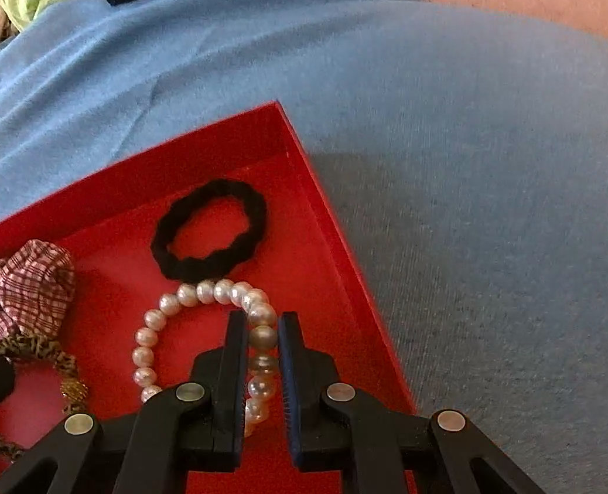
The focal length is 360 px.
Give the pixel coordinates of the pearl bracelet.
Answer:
[171,333]

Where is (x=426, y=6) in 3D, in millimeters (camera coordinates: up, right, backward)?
(220, 123, -267)

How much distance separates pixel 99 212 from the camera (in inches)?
6.92

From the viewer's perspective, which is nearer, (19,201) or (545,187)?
(545,187)

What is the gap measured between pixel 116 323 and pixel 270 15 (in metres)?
0.284

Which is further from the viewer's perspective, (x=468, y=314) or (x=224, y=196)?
(x=224, y=196)

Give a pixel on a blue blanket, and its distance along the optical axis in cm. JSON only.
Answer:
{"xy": [498, 174], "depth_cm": 16.5}

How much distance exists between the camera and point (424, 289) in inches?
5.69

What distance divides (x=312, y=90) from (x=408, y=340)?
16.3 centimetres

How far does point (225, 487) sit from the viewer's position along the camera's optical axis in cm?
11.4

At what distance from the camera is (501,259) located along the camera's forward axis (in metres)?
0.144

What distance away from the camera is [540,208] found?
15.1cm

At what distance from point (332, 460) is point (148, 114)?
24.4 centimetres

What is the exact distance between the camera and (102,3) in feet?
1.039

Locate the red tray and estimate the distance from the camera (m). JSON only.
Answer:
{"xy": [317, 244], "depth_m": 0.159}

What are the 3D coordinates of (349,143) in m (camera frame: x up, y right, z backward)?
(0.055, 0.026, -0.189)

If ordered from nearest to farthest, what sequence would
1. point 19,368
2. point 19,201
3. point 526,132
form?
point 19,368
point 526,132
point 19,201

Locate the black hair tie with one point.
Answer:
(209,231)

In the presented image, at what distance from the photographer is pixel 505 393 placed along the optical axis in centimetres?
11.8

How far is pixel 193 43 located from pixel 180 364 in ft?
0.875

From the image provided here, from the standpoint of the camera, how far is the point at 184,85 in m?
0.236
